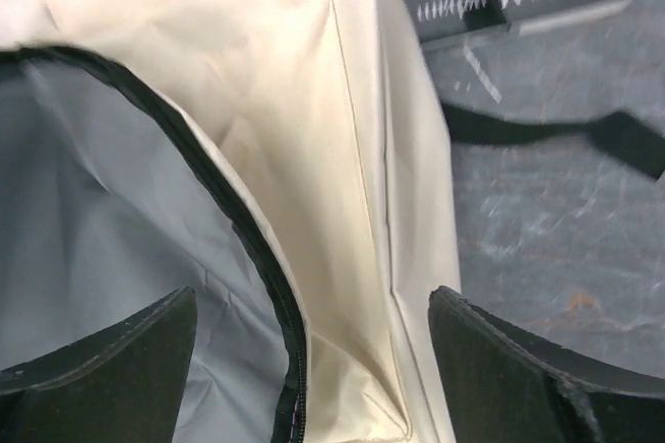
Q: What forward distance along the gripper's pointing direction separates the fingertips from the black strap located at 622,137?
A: 14 centimetres
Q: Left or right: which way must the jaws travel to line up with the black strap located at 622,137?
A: right
